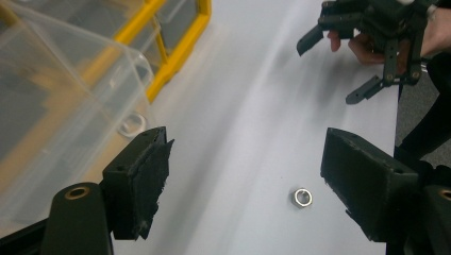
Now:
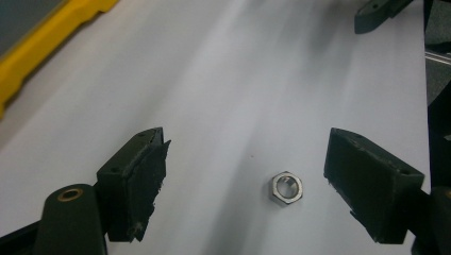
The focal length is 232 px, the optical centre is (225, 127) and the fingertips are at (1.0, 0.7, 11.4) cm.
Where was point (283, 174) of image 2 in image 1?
[300, 189]
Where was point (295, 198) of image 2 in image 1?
[307, 203]
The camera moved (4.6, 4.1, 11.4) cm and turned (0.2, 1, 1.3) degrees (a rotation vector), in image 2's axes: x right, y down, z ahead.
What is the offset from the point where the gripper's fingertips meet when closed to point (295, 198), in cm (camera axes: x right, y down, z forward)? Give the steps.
Same point in image 1: (307, 203)
Lens distortion: small
With the camera's turn undone = (307, 203) rotated by (-0.2, -1, -1.3) degrees = (304, 202)
Disparity in x = 304 − 295 = 9 px, too small to triangulate
Estimated depth ≈ 15.2 cm
Right of the camera = (x − centre x) × depth / focal length = (295 − 225) × 15.2 / 232 = 4.6 cm
Down from the camera = (y − centre y) × depth / focal length = (198 − 127) × 15.2 / 232 = 4.7 cm
From the fingertips = (right, down, depth) − fingertips = (4.6, 4.7, 15.2) − (1.0, 0.7, 11.4) = (3.6, 4.0, 3.8) cm
Between the fingers? no
